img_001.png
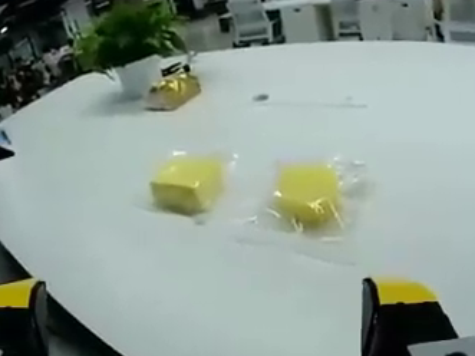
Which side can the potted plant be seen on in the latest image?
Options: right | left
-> left
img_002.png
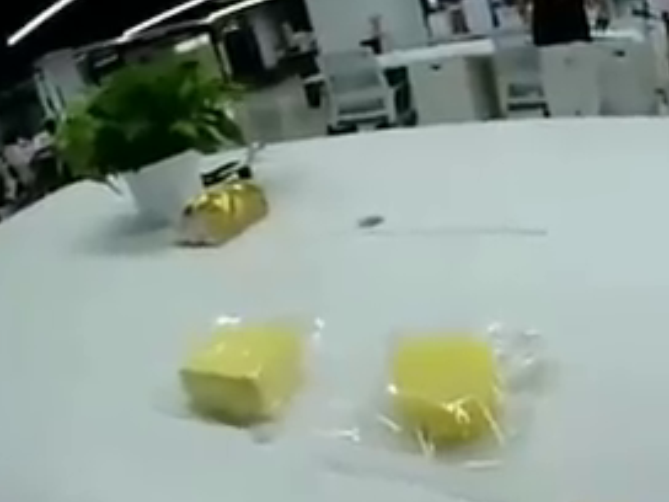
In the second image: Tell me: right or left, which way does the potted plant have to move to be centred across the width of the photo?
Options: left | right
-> right
